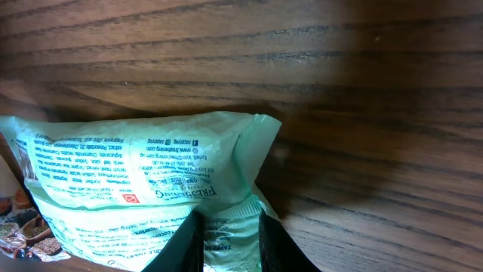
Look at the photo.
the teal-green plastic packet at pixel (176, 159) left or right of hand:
left
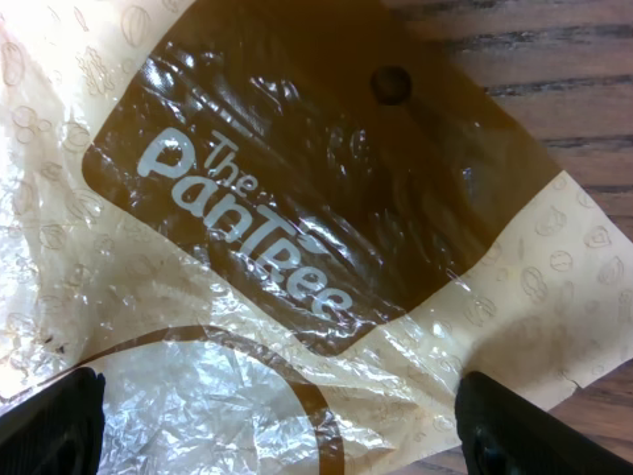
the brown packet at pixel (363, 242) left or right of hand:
right
